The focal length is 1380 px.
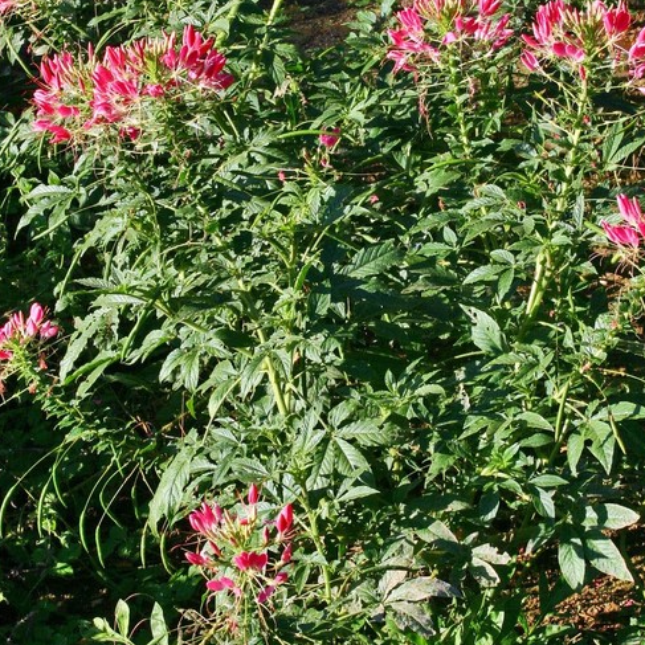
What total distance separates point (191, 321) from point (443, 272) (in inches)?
16.1

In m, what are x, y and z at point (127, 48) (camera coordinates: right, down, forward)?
(-0.26, -0.36, 1.81)

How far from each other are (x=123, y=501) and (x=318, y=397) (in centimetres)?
88

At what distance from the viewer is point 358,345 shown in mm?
2227

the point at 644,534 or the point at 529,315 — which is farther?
the point at 644,534

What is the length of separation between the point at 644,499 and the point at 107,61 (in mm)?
1164

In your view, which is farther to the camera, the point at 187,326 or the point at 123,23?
the point at 123,23

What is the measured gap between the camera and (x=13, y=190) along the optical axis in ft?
10.4

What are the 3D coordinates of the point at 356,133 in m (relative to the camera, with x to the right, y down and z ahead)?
(0.06, -0.33, 2.39)

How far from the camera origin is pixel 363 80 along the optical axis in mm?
2662

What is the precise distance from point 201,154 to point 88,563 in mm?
921

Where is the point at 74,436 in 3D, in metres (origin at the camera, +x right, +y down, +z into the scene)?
(-0.40, 0.18, 2.22)

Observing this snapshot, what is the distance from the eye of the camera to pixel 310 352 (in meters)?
1.88

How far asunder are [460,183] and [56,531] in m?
0.97

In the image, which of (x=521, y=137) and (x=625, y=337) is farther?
(x=521, y=137)

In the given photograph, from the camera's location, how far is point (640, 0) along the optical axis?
3.59 metres

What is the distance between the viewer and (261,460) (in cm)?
197

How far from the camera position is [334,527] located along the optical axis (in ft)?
6.81

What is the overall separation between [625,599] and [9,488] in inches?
45.4

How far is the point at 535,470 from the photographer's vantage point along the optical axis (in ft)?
6.42

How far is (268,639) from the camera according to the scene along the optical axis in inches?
72.3
